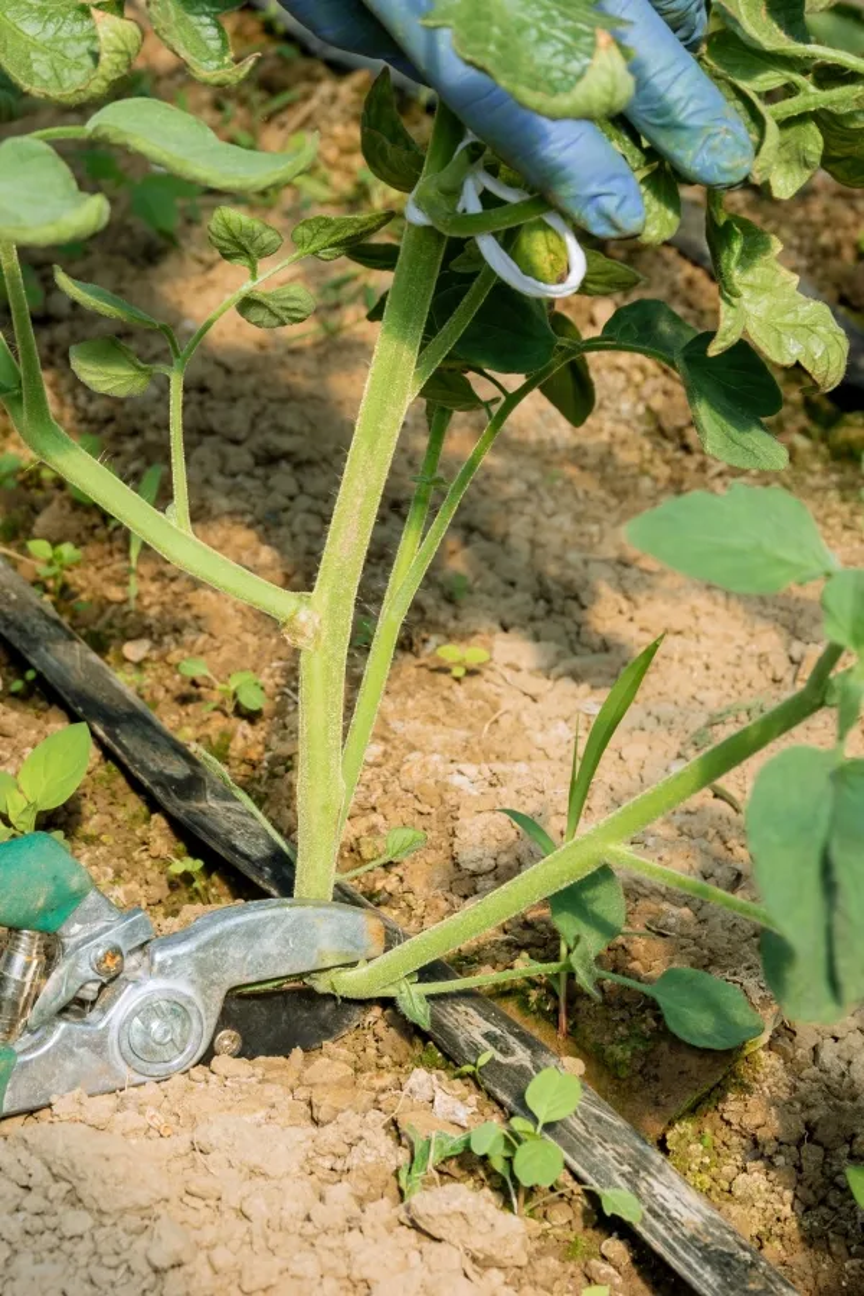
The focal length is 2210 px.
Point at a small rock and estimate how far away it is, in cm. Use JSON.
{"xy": [471, 1224], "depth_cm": 50.2}
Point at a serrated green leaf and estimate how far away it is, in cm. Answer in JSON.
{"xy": [795, 879], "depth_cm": 40.5}
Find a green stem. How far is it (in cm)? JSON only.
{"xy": [359, 532], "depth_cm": 52.1}
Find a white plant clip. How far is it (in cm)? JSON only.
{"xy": [496, 246], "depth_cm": 48.0}
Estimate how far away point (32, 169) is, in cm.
43.2
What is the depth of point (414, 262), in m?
0.496
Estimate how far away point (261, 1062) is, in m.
0.540
